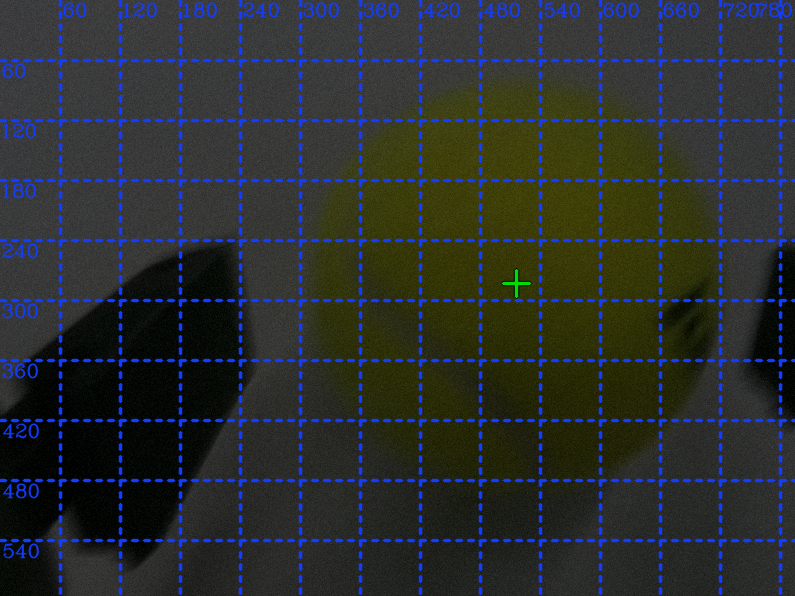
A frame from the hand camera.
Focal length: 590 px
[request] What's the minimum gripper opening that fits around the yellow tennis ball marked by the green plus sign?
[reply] 58 millimeters.
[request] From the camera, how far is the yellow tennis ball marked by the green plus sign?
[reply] 69 millimeters.
